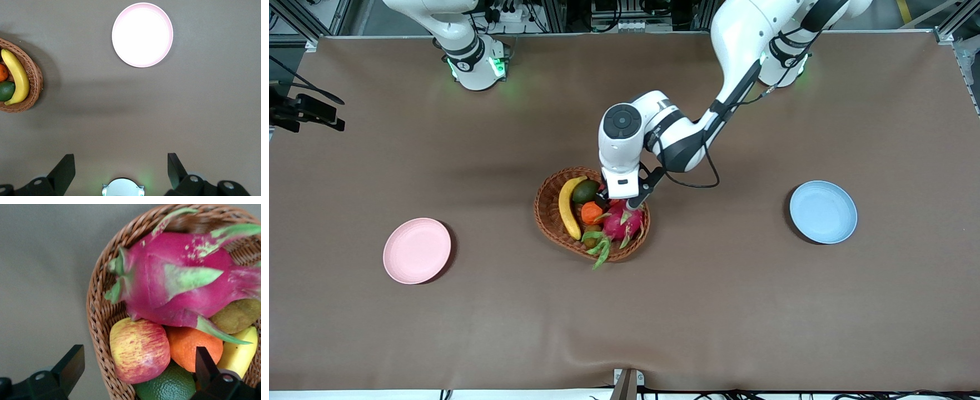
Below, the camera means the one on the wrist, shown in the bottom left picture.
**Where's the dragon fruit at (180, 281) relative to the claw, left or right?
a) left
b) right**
b

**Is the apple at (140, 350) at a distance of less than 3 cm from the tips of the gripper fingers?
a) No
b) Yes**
b

